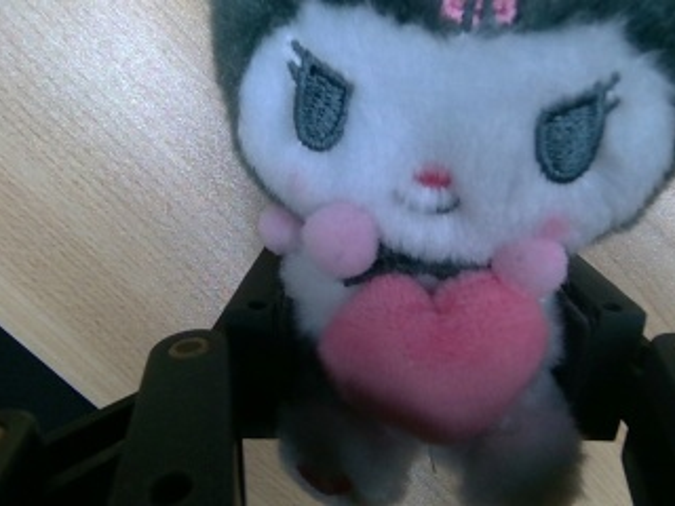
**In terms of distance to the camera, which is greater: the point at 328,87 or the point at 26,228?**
point at 26,228

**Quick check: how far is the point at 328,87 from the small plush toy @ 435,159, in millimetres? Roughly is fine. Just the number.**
16

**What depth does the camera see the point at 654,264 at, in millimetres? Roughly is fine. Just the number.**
100

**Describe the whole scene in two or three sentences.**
A plush character with a white face, dark head covering and embroidered eyes sits between black gripper parts, with a pink heart on its front. Behind it is a light wood-grain surface, and a dark area shows at the lower left.

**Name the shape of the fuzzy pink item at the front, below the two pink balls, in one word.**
Heart

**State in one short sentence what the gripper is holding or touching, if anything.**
The gripper appears to be holding a plush toy.

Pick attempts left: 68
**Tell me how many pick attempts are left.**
68 pick attempts

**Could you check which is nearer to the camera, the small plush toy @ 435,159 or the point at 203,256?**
small plush toy @ 435,159

